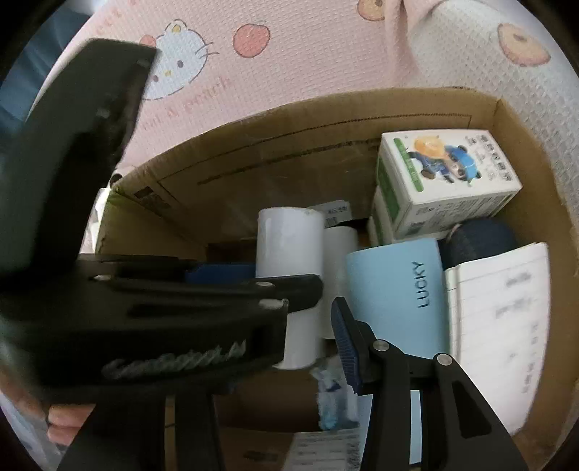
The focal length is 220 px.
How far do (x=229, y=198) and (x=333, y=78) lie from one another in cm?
29.6

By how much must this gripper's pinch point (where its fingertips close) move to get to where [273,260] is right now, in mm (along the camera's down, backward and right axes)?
(-27, -2, -11)

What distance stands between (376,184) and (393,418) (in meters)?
0.152

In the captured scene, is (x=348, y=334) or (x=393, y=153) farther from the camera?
(x=393, y=153)

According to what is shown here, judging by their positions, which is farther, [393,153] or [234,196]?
[234,196]

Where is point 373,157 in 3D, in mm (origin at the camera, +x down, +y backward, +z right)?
(-58, -133, 56)

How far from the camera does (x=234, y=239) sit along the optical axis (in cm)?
23.4

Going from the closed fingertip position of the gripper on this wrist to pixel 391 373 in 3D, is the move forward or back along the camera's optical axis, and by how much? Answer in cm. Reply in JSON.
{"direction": "back", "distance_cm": 6.8}

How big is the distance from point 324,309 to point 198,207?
0.132 m

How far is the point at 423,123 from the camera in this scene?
104 mm

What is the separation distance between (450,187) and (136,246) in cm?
22.6

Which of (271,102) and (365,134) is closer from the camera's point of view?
(365,134)

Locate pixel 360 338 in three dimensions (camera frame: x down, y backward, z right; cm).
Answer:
(3.8, -8.2, 2.8)

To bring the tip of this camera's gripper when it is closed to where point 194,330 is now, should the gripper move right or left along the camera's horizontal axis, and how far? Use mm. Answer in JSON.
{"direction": "left", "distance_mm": 25}

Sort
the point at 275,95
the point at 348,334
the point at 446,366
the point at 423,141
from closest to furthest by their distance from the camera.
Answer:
the point at 446,366 → the point at 348,334 → the point at 423,141 → the point at 275,95

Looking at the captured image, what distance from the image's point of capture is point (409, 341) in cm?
10.7

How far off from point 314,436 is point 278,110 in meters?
0.241

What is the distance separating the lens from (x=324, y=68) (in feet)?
0.925

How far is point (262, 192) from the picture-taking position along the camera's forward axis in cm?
16.5

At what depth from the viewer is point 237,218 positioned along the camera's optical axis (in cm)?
19.6

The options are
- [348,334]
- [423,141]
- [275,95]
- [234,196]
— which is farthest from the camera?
[275,95]

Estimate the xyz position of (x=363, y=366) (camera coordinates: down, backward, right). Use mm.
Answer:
(44, -69, 26)

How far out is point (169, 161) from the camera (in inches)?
5.11

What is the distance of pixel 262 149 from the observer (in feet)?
0.421

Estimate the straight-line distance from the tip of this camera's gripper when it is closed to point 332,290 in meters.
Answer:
0.045

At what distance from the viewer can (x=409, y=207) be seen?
102 mm

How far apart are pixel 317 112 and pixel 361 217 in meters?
0.116
